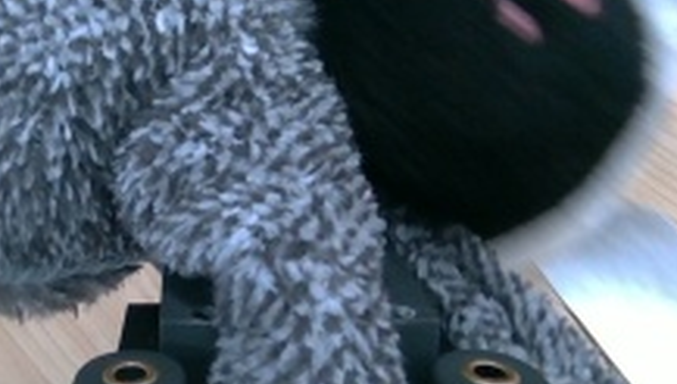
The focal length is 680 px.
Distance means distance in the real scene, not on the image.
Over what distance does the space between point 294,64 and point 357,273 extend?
2.9cm

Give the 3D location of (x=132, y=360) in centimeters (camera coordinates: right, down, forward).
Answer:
(-2.3, 1.9, 7.1)

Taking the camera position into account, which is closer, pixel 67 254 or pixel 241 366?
pixel 241 366

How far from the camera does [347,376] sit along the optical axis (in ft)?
0.227

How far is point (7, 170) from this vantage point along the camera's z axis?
0.082m

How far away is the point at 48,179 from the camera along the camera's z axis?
0.278 feet

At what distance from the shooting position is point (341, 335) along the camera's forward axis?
2.82 inches

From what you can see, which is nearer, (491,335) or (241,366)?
(241,366)

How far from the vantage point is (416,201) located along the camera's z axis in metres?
0.112

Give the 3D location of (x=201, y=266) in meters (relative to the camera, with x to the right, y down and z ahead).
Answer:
(-0.016, 0.009, 0.080)

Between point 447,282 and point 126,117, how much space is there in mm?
51

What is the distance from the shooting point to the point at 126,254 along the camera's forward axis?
96 millimetres

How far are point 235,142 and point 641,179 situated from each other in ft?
0.557

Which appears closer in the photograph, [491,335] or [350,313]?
[350,313]

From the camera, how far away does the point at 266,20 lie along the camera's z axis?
9.1cm

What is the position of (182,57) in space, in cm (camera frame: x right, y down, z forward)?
(-2.0, -1.7, 8.6)

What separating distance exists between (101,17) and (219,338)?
0.142 ft

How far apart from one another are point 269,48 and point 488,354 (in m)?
0.046

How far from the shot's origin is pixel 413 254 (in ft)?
0.344

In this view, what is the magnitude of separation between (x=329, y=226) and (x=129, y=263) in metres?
0.038

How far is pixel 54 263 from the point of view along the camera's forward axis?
9.2 centimetres
